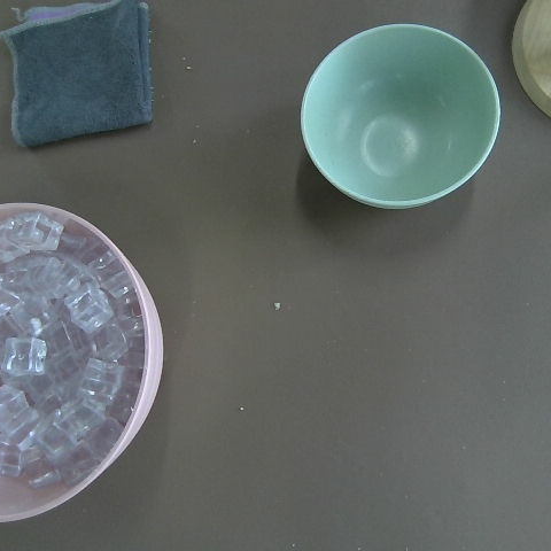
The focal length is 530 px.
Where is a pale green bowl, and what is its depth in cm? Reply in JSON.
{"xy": [402, 103], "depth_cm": 40.8}
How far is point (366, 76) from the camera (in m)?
0.399
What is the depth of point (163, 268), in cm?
43.0
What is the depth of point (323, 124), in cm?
38.9
